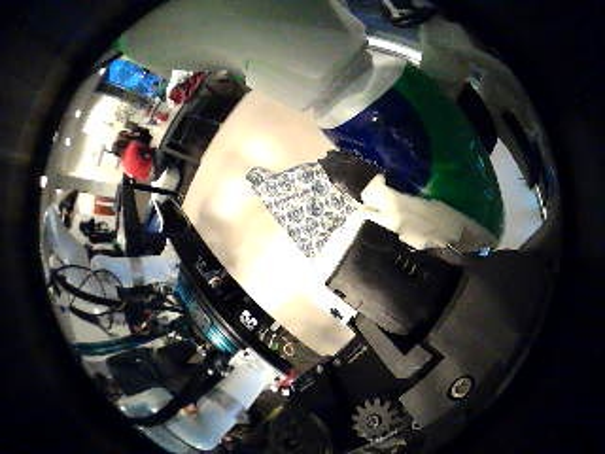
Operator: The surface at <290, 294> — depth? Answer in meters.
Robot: The range from the camera to the surface at <290, 294> is 0.319 m.
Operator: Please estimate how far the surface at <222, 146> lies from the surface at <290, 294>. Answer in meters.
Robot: distance from the surface at <222, 146> to the surface at <290, 294> is roughly 0.516 m
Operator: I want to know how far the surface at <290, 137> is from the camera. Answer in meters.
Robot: Looking through the camera, the surface at <290, 137> is about 0.341 m away.
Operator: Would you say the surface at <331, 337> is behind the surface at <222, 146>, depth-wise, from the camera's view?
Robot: no
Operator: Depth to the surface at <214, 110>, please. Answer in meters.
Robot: The surface at <214, 110> sits 1.475 m from the camera.
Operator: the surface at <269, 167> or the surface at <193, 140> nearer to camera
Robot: Between the surface at <269, 167> and the surface at <193, 140>, the one closer to the camera is the surface at <269, 167>.
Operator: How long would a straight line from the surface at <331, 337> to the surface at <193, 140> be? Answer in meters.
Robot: The estimated distance from the surface at <193, 140> to the surface at <331, 337> is 2.506 m.
